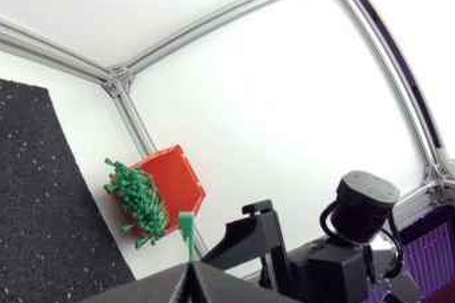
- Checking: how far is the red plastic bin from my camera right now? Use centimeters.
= 72.3
